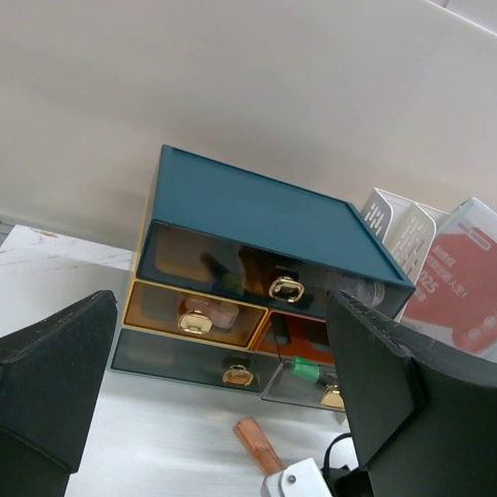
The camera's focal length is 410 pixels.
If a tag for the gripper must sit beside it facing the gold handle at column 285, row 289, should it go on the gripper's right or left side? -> Right.
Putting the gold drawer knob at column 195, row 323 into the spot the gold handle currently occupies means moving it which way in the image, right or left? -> Right.
